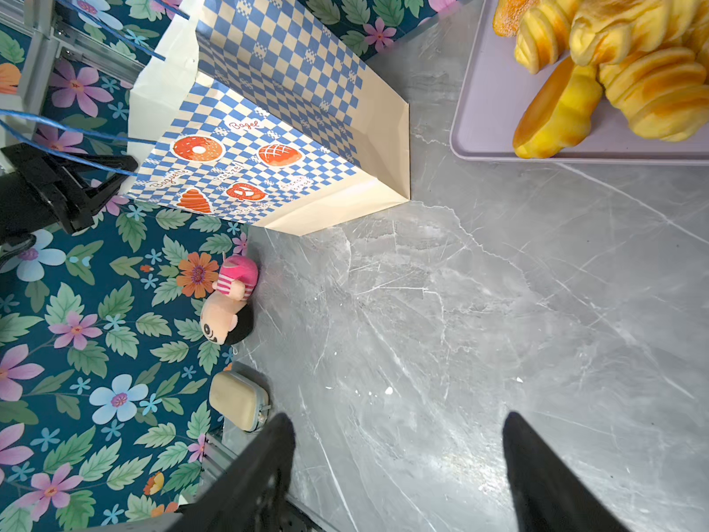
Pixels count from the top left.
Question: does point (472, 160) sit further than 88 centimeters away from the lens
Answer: No.

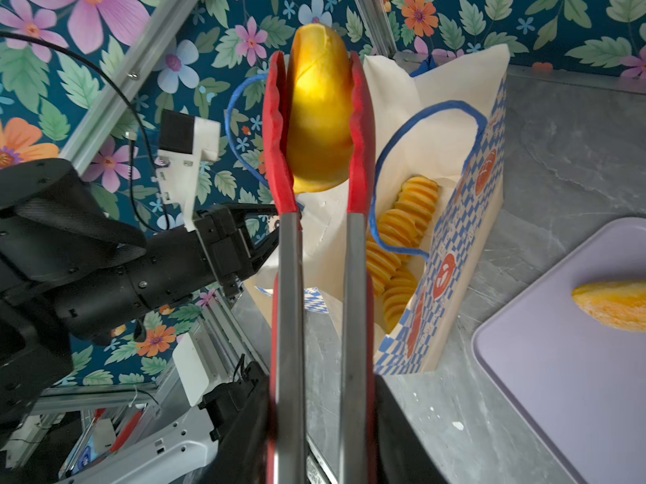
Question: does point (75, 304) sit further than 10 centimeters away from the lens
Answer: Yes.

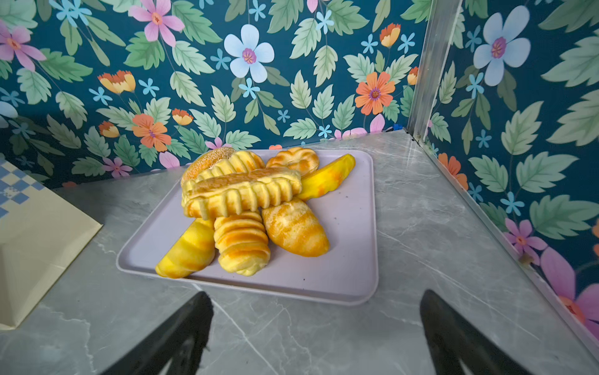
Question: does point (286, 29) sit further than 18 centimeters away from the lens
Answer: Yes.

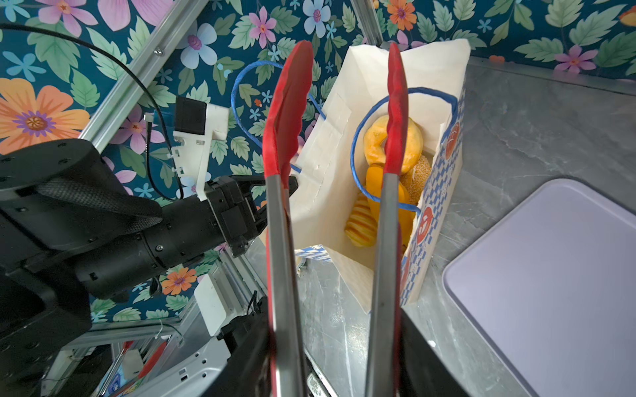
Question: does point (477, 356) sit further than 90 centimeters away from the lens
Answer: No.

